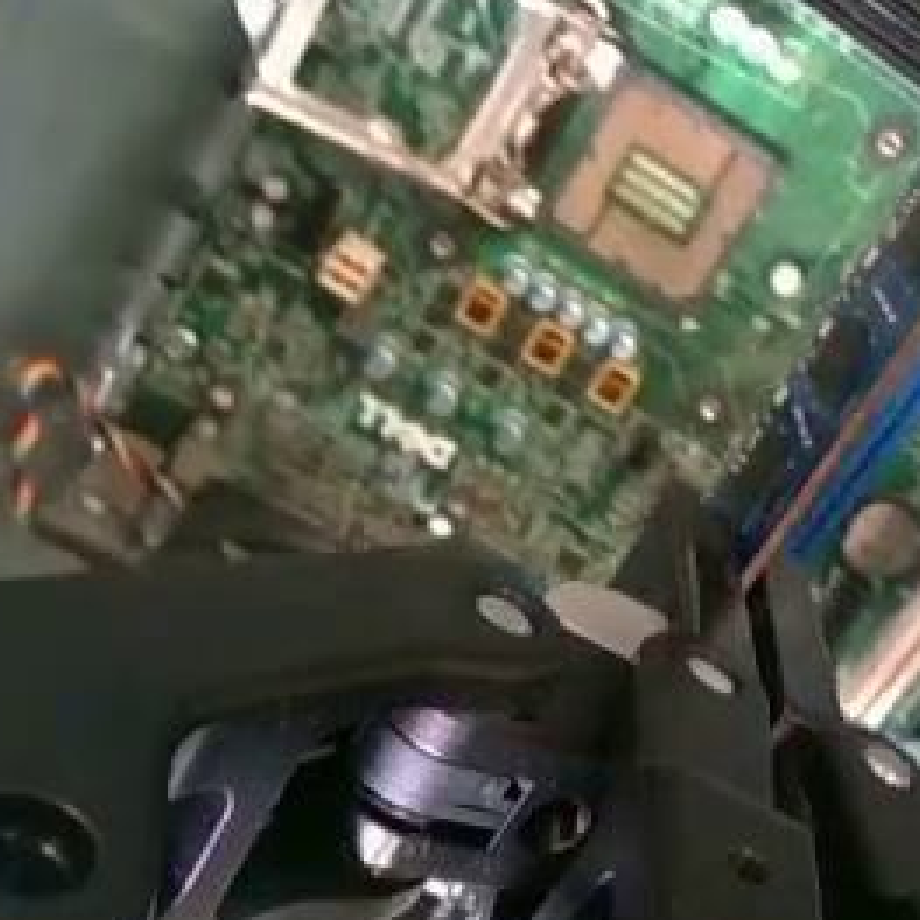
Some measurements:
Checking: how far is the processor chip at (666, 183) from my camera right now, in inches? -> 13
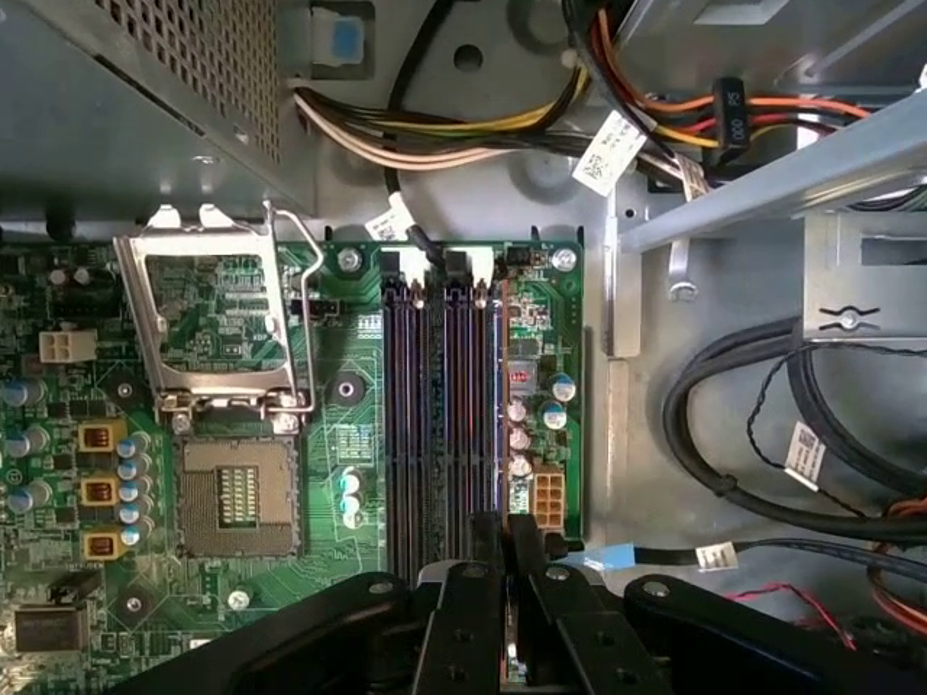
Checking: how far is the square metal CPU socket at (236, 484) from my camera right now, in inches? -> 8
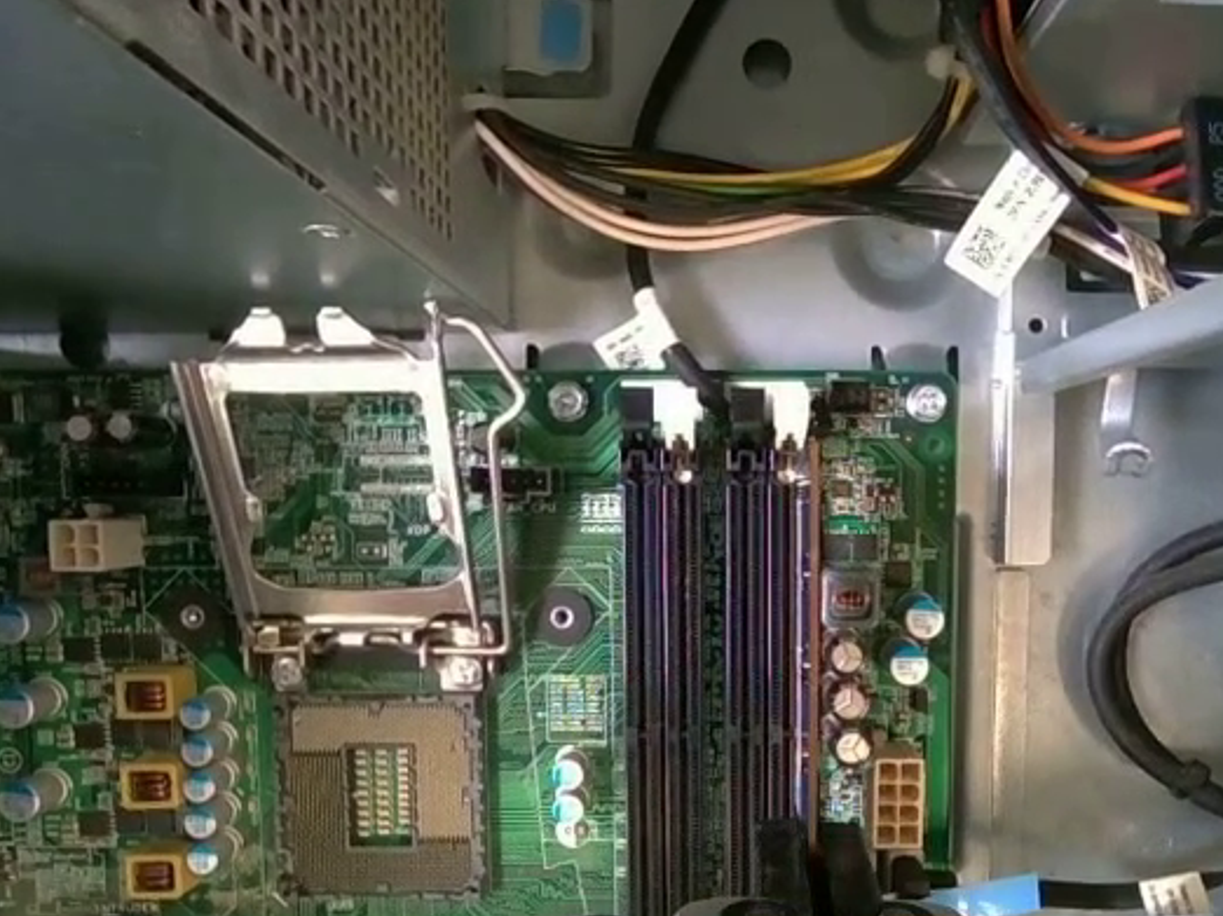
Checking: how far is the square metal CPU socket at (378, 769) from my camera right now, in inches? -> 7
